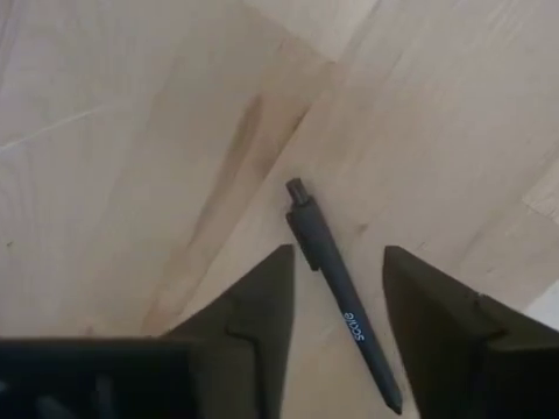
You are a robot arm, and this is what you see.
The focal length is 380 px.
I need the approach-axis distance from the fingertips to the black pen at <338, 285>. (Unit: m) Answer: 0.043 meters
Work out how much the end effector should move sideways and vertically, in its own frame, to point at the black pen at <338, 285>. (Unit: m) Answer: right: 0.006 meters, then down: 0.031 meters
